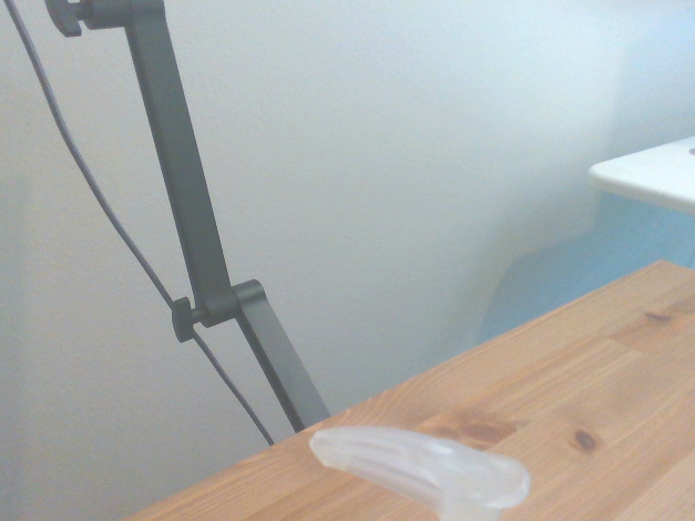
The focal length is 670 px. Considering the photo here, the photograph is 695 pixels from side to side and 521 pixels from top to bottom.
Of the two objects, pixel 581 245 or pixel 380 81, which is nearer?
pixel 380 81

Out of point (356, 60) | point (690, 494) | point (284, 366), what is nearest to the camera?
point (690, 494)

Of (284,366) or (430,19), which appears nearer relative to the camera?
(284,366)

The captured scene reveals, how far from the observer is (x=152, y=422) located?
30.36 inches

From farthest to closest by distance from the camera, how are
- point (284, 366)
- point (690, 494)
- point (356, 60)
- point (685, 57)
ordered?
point (685, 57)
point (356, 60)
point (284, 366)
point (690, 494)

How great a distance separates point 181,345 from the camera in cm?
76.3

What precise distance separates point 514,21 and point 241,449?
2.193 ft

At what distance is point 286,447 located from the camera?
1.400ft

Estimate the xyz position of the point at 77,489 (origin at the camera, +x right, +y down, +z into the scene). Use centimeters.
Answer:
(-29.7, 25.2, 73.9)

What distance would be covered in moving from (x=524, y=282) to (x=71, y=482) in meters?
0.73

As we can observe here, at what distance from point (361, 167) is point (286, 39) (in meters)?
0.18

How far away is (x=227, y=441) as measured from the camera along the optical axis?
0.85 m

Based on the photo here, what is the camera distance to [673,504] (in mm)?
379

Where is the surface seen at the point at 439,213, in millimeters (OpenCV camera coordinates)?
(128, -66, 937)

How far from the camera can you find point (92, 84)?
2.033 ft

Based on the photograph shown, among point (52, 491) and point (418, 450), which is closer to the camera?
point (418, 450)

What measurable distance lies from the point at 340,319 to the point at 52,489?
0.39 m

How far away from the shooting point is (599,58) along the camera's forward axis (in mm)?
1035

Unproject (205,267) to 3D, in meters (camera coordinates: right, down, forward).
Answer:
(-0.112, 0.006, 0.530)

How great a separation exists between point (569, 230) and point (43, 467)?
0.86m

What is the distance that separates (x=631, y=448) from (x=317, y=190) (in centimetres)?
47.6

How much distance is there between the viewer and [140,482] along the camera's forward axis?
786 mm

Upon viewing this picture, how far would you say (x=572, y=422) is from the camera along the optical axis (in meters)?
0.45
